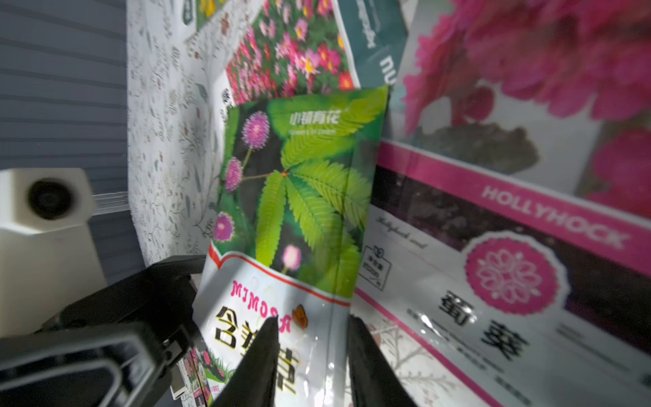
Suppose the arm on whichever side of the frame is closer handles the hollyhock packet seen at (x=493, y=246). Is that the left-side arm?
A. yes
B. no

B

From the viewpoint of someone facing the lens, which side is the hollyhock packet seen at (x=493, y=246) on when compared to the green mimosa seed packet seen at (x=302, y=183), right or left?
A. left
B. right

A

